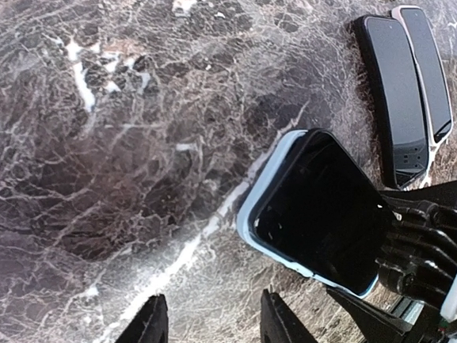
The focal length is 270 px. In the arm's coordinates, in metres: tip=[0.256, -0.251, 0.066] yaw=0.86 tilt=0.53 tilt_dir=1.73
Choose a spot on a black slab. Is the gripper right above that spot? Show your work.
Black slab: at (393, 98)
Going straight down, the gripper lands at: (179, 259)
Gap right in the picture ≈ 0.173 m
Gap up in the picture ≈ 0.100 m
Picture right, in the arm's axes = (cos(yaw), sin(yaw)) = (cos(0.86), sin(0.86)) = (0.652, 0.758)
Picture up, in the arm's axes = (-sin(yaw), cos(yaw)) = (-0.758, 0.652)
Move = gap right × picture right + gap up × picture up = 0.173 × (0.652, 0.758) + 0.100 × (-0.758, 0.652) = (0.037, 0.196) m
Target = tip + move = (0.256, -0.251) + (0.037, 0.196) = (0.293, -0.055) m
Length of the move = √(0.037² + 0.196²) = 0.199 m
Lined up (within 0.02 m)? 0.199 ≥ 0.02, so no
